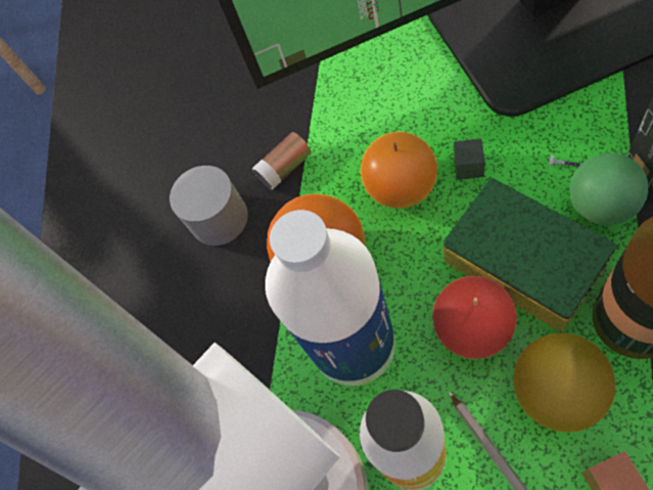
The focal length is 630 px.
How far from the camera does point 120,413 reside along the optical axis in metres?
0.238

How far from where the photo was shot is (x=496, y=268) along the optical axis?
46.6 cm

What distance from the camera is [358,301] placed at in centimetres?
36.0

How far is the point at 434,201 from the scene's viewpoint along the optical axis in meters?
0.540

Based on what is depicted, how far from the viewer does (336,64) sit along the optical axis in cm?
62.5

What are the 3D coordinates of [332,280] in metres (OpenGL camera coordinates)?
(0.003, -0.020, -0.345)

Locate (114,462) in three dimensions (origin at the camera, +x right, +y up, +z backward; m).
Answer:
(-0.082, -0.084, -0.244)

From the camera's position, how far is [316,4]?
0.475 meters

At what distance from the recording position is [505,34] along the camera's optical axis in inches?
23.26

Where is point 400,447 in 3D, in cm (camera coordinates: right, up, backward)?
(3.7, -10.2, -31.3)

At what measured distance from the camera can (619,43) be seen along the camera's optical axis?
563mm

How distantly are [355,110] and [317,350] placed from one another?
0.279 m

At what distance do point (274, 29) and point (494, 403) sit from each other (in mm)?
326

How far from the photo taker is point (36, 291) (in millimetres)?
218
